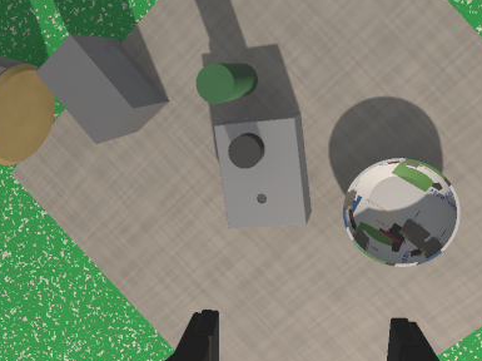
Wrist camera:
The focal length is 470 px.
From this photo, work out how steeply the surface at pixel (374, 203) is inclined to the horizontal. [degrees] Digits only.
1
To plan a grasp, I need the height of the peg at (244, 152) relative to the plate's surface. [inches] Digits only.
0.6
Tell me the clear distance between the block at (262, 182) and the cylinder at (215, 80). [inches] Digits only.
0.7
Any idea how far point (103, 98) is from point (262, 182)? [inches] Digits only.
5.2
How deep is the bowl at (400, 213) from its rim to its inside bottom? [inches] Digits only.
0.9
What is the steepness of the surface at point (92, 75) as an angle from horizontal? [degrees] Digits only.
0
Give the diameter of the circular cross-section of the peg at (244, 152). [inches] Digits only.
1.0
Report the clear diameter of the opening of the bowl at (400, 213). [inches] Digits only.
3.2
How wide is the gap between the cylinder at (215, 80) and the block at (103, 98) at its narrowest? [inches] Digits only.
2.1
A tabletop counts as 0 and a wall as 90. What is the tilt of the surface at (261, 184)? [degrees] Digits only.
0
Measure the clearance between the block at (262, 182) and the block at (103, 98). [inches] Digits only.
2.1
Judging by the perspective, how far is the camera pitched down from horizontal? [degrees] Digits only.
69
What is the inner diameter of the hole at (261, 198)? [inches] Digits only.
0.3
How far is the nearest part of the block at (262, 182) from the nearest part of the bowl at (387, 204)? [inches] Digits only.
1.1
